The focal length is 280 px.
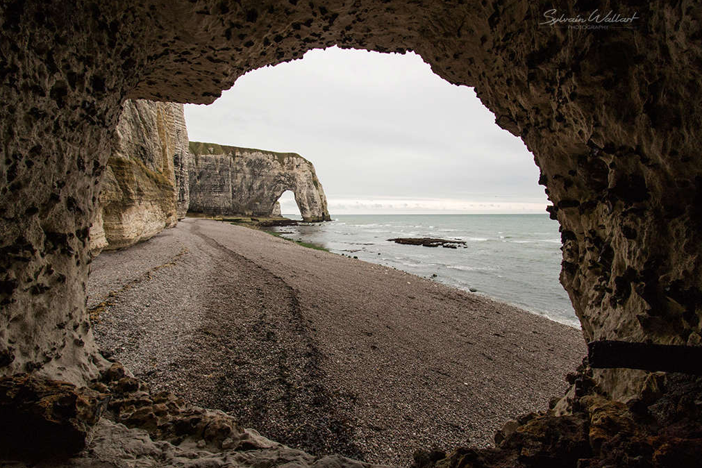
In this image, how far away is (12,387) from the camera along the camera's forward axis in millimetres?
1989

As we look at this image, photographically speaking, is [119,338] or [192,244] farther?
[192,244]

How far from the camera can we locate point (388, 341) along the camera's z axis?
655cm

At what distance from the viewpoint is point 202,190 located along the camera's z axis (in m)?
58.6

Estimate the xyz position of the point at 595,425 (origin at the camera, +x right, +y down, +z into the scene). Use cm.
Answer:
(153, 120, 176)

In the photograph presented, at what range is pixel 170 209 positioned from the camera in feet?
70.1

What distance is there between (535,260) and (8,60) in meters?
30.7

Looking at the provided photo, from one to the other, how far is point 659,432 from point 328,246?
29870 mm

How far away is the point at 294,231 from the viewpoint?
152 ft

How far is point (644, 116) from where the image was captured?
2048 mm

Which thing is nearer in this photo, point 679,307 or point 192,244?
point 679,307

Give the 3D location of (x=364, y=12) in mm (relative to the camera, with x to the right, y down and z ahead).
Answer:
(171, -2978, 3789)

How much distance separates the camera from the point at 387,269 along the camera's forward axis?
1750cm

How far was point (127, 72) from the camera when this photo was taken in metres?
3.26

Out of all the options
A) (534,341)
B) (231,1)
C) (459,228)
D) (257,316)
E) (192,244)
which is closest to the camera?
(231,1)

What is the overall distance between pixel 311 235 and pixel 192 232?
19819mm

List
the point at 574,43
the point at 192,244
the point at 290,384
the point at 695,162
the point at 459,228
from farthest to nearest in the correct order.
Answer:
the point at 459,228, the point at 192,244, the point at 290,384, the point at 574,43, the point at 695,162

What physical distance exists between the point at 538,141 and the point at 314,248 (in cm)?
2343

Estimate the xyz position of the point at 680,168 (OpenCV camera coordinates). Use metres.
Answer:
(2.23, -0.44, 1.91)

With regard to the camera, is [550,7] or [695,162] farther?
[550,7]

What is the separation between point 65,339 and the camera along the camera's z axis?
2.88 metres

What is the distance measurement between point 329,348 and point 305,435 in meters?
2.13

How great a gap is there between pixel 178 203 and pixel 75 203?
38.6 m
